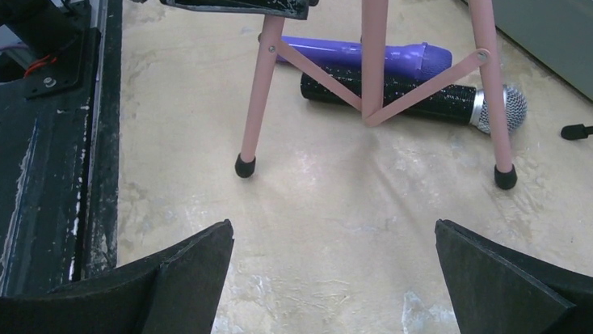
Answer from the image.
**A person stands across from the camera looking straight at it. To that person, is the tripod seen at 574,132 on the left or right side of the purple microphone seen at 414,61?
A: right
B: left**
B

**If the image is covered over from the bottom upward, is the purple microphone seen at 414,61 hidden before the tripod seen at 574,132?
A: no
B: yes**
A

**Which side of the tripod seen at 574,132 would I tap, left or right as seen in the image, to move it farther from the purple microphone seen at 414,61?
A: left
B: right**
A

